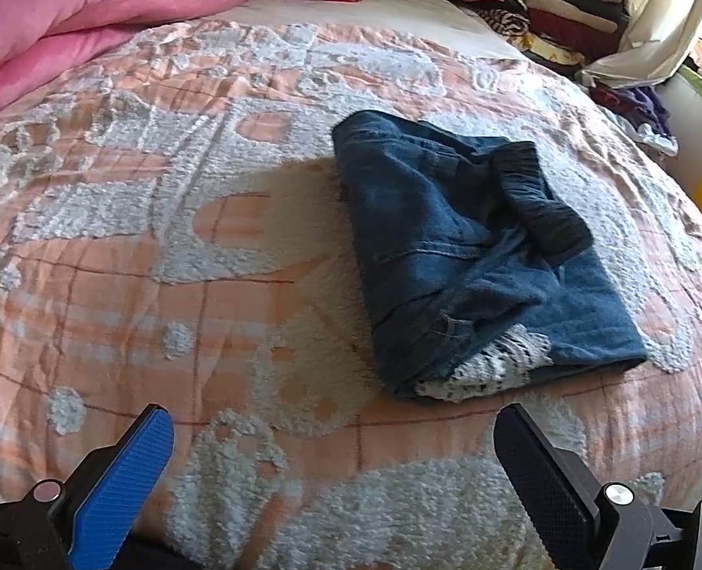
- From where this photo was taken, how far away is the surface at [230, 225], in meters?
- 0.235 m.
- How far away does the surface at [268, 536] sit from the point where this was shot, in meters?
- 0.150 m.
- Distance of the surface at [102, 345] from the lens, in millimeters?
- 172 mm.
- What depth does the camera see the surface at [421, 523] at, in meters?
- 0.163 m.
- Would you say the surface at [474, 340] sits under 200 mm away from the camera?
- Yes.
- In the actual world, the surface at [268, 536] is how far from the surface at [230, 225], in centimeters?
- 17.6 cm.
